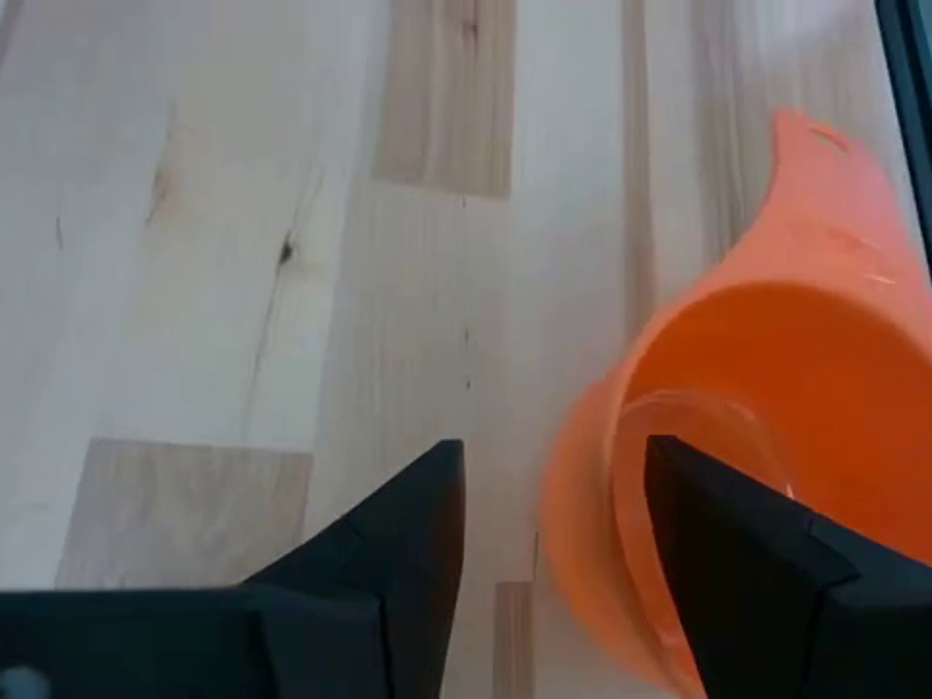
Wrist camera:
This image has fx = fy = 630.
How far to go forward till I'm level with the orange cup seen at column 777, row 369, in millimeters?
43 millimeters
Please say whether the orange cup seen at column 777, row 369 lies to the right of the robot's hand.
yes
